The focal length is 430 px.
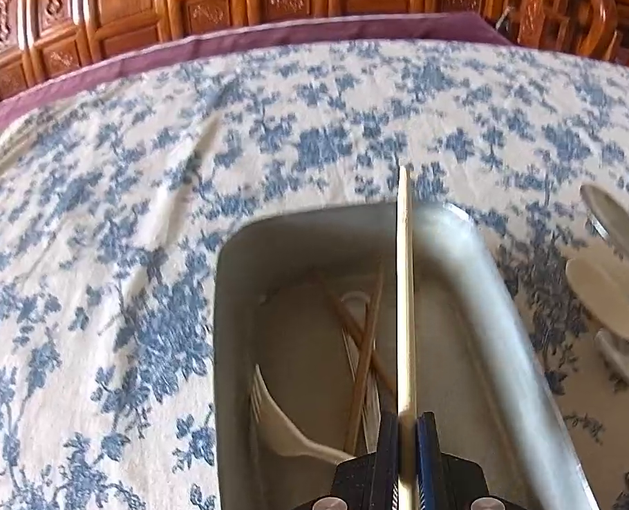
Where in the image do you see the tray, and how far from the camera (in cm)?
(499, 294), 16.5 cm

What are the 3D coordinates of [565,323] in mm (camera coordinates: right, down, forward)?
(141, 36, 209)

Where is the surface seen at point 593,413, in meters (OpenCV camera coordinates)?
(0.139, 0.078, 0.169)

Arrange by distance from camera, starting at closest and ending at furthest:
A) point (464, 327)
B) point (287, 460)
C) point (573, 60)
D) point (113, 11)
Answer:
point (287, 460) → point (464, 327) → point (573, 60) → point (113, 11)

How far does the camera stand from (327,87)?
0.433 meters

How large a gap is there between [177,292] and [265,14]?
1059 mm

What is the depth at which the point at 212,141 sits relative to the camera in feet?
1.213

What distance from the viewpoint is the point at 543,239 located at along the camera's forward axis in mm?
256

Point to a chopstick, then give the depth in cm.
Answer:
(406, 292), 14.2 cm

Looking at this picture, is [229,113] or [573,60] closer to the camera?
[229,113]

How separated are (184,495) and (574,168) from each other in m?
0.373

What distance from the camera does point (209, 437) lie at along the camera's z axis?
186 mm

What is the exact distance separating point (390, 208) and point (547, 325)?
110mm

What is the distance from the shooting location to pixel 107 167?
36.8cm

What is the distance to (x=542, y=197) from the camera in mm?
287

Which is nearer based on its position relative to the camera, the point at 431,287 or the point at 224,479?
the point at 224,479

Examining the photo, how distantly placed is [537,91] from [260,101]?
313 mm

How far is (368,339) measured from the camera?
20.9 centimetres

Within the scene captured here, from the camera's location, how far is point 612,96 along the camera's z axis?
0.440 meters
